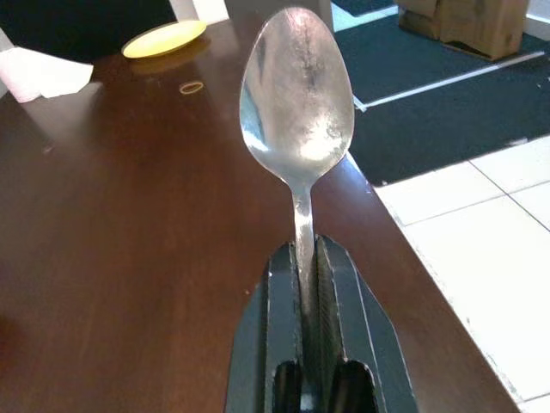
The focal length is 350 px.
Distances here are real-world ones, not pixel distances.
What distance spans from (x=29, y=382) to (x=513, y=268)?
3.376ft

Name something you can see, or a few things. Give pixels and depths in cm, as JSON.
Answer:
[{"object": "yellow plate", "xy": [162, 38], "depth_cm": 78.1}]

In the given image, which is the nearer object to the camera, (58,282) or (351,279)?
(351,279)

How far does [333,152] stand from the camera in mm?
120

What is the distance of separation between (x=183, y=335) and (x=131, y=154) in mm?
265

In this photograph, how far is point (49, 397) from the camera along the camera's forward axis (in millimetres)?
197

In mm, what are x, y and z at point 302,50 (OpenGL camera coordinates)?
(8, 51, -115)

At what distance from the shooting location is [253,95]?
123 millimetres

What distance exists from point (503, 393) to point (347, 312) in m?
0.13

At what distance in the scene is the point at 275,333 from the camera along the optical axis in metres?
0.07

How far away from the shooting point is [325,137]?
0.12m

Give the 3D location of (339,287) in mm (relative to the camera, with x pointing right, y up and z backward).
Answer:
(14, -19, -80)

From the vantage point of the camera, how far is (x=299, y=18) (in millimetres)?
114

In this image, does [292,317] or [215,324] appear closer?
[292,317]

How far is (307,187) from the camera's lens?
11.9cm

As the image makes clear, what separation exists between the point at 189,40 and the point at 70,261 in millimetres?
593

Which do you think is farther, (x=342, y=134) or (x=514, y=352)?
(x=514, y=352)

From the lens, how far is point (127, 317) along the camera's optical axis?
0.23 m
